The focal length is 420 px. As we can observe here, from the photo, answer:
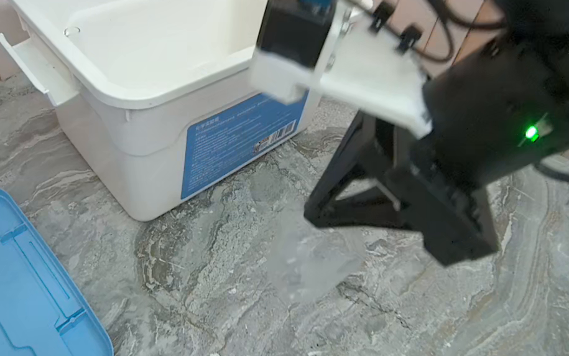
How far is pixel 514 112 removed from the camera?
0.618ft

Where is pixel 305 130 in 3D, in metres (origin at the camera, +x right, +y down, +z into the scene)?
(0.024, -0.061, 0.567)

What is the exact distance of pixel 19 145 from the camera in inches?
17.54

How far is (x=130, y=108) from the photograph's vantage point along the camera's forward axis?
0.281m

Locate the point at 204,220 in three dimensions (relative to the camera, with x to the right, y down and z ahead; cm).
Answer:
(-8.7, 4.0, 43.7)

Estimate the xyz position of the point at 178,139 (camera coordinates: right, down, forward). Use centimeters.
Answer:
(-9.5, -3.2, 35.4)

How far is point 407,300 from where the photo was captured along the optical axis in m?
0.430

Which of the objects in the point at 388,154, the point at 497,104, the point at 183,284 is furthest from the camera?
the point at 183,284

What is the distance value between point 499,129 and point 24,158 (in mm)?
456

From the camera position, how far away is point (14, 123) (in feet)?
1.528

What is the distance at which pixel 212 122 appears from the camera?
0.377 meters

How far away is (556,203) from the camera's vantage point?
1.884ft

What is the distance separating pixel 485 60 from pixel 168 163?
0.263 m

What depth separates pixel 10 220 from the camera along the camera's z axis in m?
0.377

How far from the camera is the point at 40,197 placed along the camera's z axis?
1.343 feet

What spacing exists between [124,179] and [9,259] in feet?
0.404

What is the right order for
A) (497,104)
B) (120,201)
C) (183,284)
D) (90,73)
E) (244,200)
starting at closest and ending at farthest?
1. (497,104)
2. (90,73)
3. (183,284)
4. (120,201)
5. (244,200)

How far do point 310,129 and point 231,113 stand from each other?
0.198m

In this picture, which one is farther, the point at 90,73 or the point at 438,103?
the point at 90,73

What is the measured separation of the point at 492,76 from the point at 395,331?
0.274 m

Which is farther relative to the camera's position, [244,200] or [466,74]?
[244,200]

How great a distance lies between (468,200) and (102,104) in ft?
0.829

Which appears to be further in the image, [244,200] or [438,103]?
[244,200]
